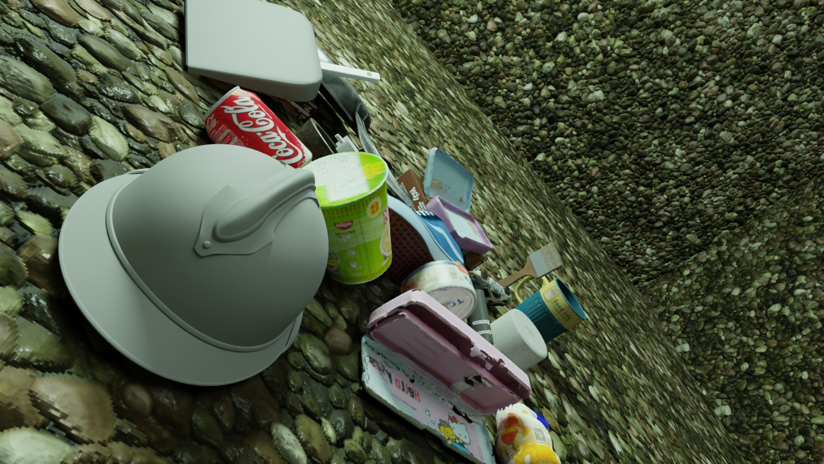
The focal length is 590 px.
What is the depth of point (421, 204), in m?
0.95
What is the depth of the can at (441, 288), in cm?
70.4
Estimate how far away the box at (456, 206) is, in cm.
92.9
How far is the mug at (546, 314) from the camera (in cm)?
102.0
